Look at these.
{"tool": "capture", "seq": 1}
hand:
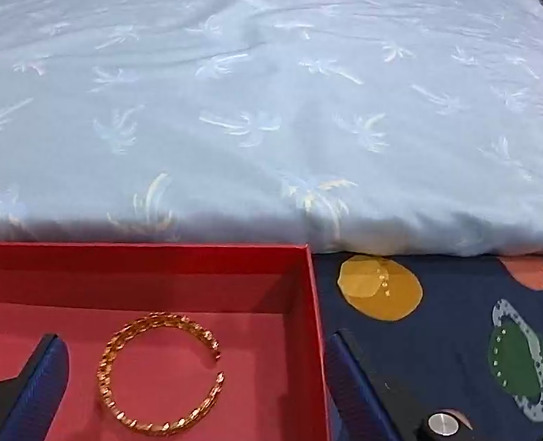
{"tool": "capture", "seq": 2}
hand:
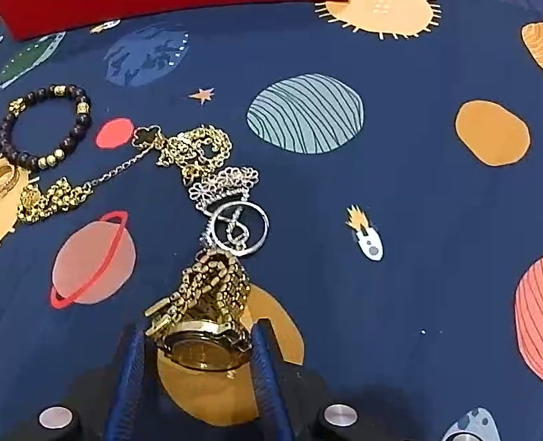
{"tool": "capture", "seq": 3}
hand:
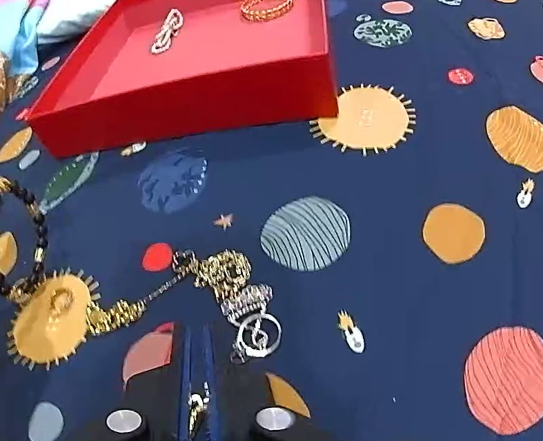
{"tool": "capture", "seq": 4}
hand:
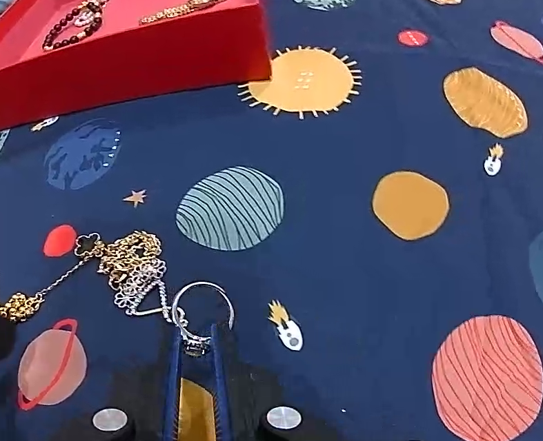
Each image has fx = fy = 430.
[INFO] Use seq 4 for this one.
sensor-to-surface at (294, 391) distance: 14.0 centimeters
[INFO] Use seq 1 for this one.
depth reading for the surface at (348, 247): 22.5 centimeters
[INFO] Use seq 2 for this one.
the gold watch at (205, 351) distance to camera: 11.9 centimeters
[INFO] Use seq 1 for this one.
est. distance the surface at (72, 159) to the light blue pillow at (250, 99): 12.5 centimeters
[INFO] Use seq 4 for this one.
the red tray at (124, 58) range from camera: 22.4 centimeters
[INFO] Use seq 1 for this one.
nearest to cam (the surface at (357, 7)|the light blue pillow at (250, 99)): the light blue pillow at (250, 99)
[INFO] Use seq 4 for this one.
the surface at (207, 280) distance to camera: 17.1 centimeters
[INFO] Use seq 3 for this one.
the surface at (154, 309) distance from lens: 22.2 centimeters
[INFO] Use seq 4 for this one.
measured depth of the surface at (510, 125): 20.0 centimeters
